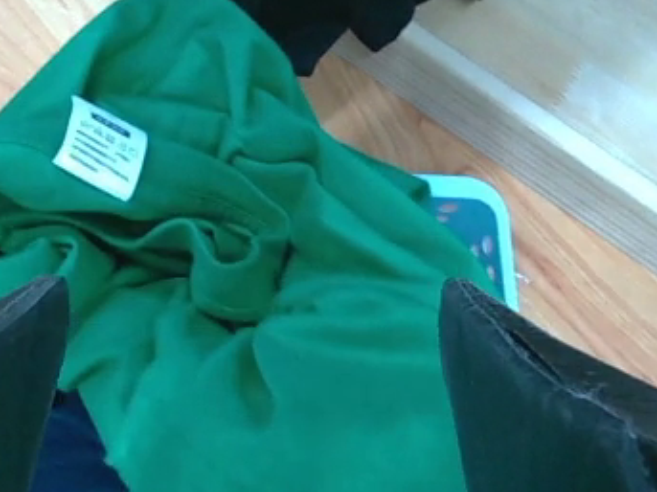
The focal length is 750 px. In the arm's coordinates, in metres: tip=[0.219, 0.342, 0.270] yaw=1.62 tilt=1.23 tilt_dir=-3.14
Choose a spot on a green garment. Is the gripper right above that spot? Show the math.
Green garment: pixel (253, 368)
Going straight down, the gripper lands at: (232, 357)
Gap right in the image ~ 0.006 m
Gap up in the image ~ -0.002 m
Image right, in the arm's axes = (cos(yaw), sin(yaw)) = (cos(1.62), sin(1.62)) = (-0.049, 0.999)
Image up, in the arm's axes = (-sin(yaw), cos(yaw)) = (-0.999, -0.049)
Move = gap right * image right + gap up * image up = 0.006 * (-0.049, 0.999) + (-0.002) * (-0.999, -0.049) = (0.002, 0.006) m
Target = tip + move = (0.219, 0.342) + (0.002, 0.006) = (0.221, 0.348) m
Length of the move = sqrt(0.002**2 + 0.006**2) = 0.006 m
Lined up (within 0.02 m)? 0.006 < 0.02, so yes
